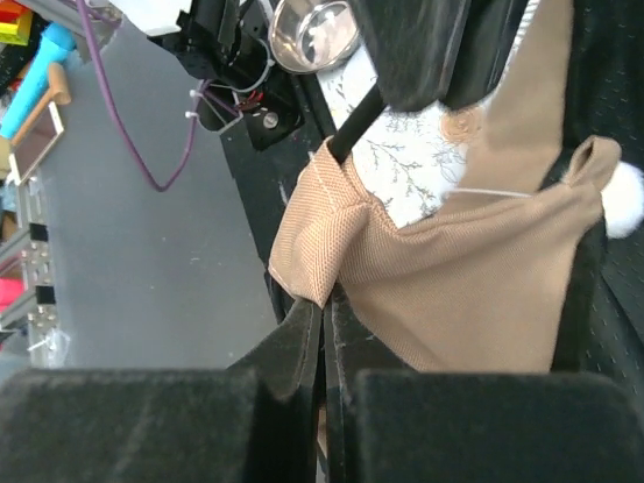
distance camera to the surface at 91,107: 72.1 centimeters.
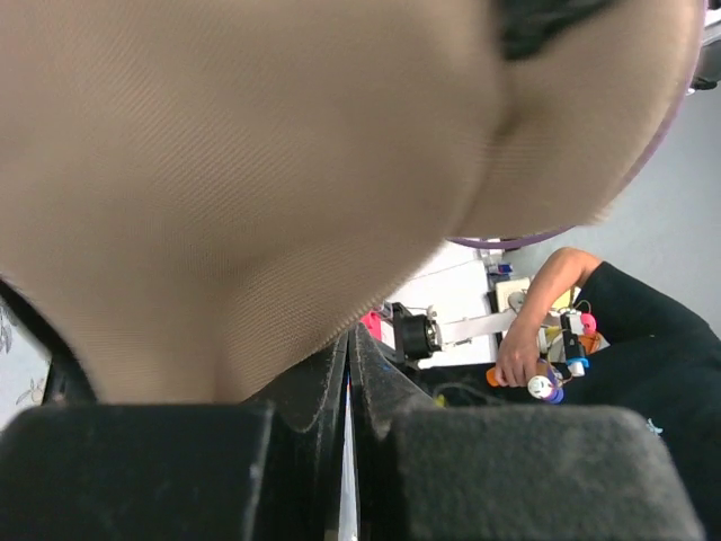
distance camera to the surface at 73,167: 10.7 centimeters.
